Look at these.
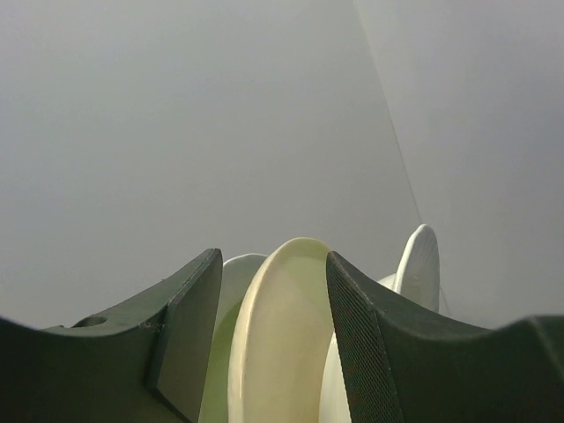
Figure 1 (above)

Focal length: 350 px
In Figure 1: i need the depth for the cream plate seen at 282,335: 0.20m.
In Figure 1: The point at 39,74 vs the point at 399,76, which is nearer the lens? The point at 39,74.
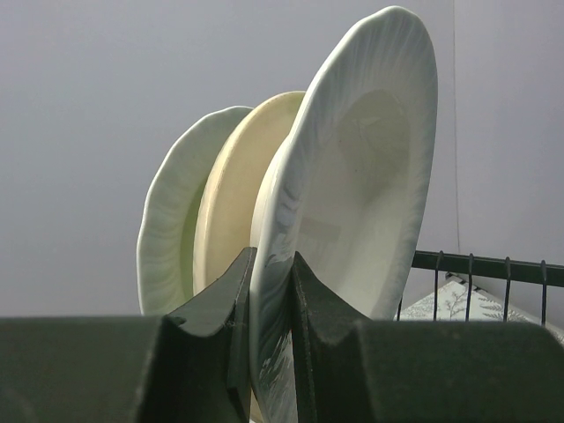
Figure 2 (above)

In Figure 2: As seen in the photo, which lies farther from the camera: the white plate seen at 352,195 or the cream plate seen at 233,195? The white plate.
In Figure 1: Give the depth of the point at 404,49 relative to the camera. 0.50m.
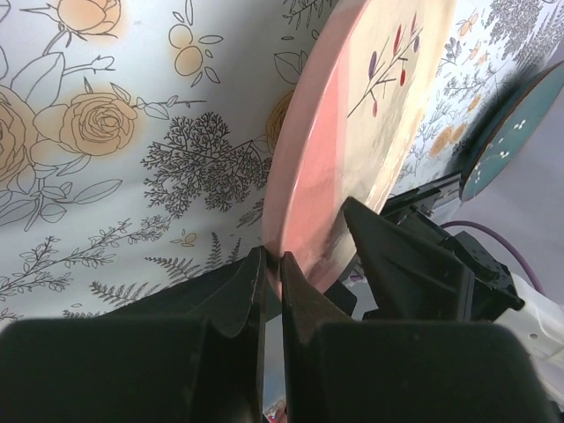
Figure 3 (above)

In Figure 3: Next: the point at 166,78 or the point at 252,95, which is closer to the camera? The point at 166,78.
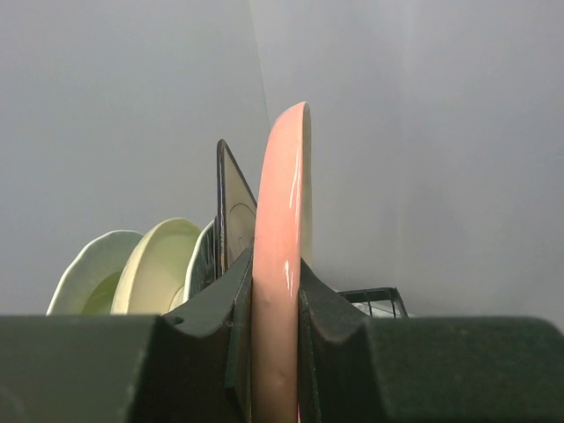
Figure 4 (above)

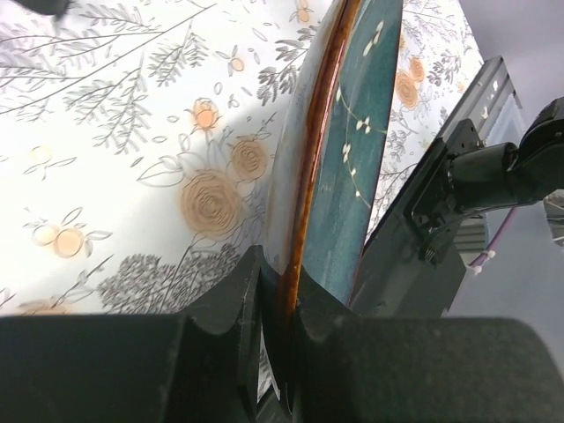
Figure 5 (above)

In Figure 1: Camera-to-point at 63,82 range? 0.35m.
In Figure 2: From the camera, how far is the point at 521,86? 0.45m.
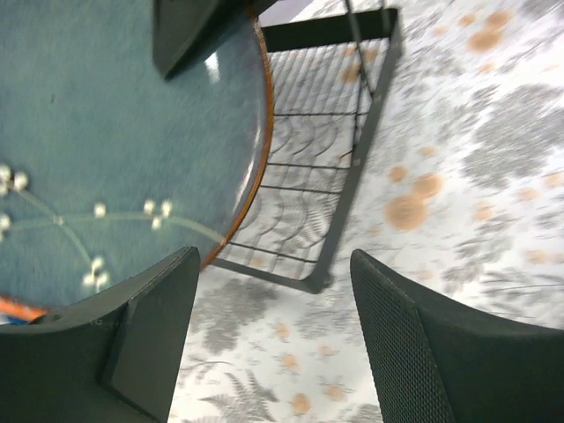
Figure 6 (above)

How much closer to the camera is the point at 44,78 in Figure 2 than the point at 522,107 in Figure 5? 0.22m.
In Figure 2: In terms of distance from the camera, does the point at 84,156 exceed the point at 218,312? Yes.
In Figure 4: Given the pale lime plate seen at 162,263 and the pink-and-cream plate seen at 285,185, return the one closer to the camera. The pink-and-cream plate.
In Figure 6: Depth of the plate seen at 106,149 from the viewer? 0.18m.
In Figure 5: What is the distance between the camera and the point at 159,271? 0.18m.
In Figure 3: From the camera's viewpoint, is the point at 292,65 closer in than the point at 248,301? No.
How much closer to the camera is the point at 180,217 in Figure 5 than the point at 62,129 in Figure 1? 0.16m.
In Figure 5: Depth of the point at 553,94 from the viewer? 0.52m.
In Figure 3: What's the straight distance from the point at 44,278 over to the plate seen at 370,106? 0.17m.
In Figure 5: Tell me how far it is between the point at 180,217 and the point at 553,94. 0.61m.
